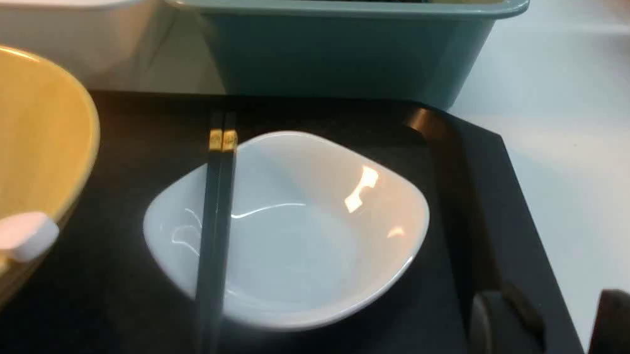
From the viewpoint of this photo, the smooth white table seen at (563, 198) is 34.1 cm away.
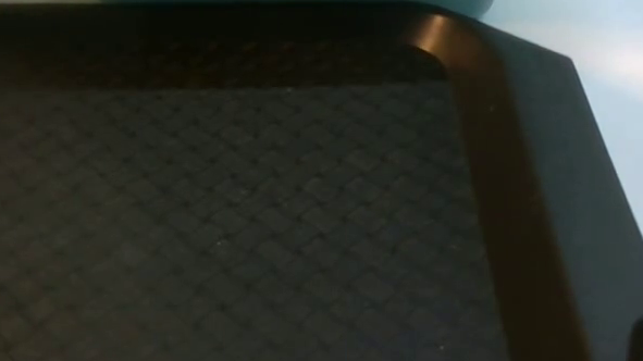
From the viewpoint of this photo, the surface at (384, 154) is 34.0 cm away.
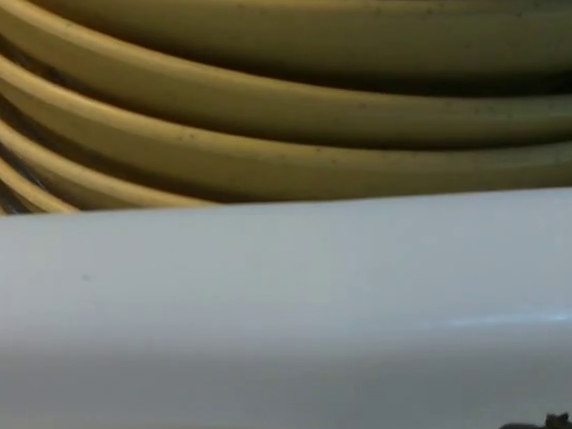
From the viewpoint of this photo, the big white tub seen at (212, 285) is 10.8 cm away.
